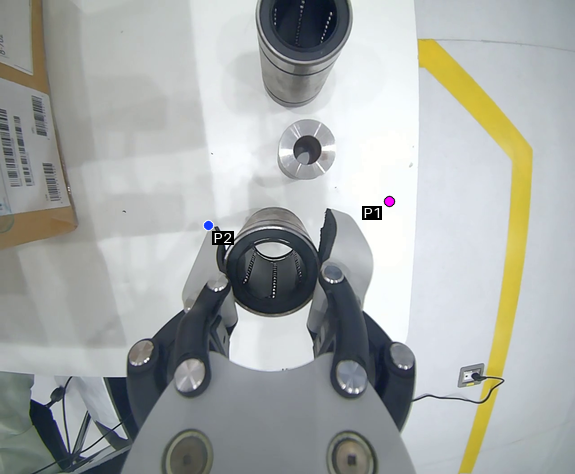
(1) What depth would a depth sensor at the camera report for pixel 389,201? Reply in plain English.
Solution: Pixel 389,201 has a depth from the camera of 0.195 meters.
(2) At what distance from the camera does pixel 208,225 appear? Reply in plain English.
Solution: The camera sees pixel 208,225 at a depth of 0.202 meters.
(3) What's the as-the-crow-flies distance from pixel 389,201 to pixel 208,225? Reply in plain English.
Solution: The distance from pixel 389,201 to pixel 208,225 is 0.169 meters.
